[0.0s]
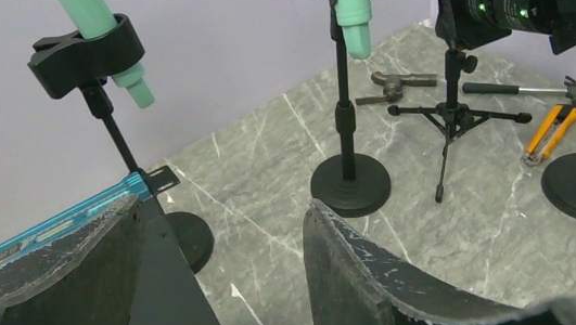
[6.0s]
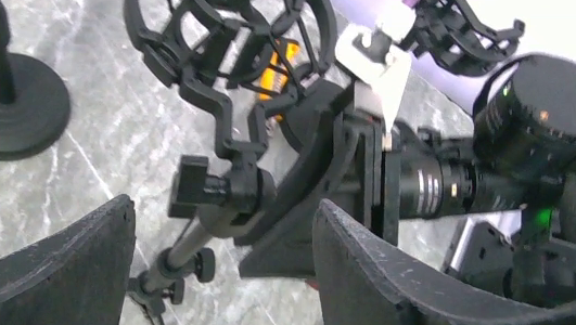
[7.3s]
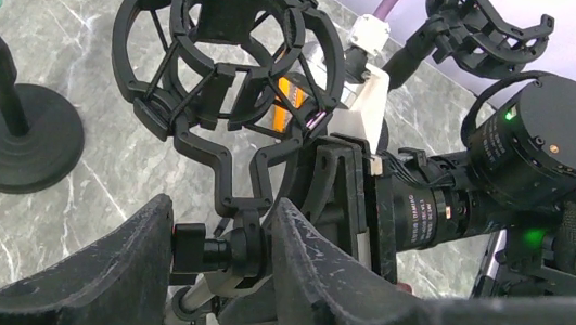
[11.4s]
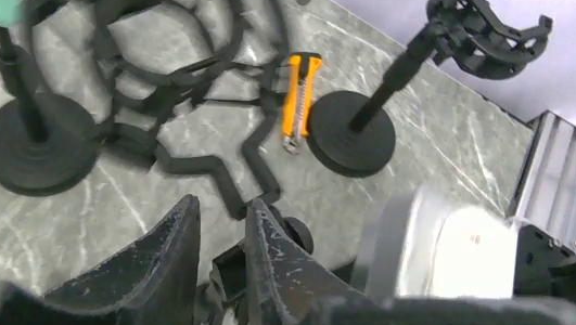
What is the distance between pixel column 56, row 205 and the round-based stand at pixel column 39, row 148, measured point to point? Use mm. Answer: 56
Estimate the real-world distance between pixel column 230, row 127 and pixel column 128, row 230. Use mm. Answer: 158
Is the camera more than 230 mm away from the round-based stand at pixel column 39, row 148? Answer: yes
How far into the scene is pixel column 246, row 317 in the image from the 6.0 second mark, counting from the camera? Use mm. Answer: 437
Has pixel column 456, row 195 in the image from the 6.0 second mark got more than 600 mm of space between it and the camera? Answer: no
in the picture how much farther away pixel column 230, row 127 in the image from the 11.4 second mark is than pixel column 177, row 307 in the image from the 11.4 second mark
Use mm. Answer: 435
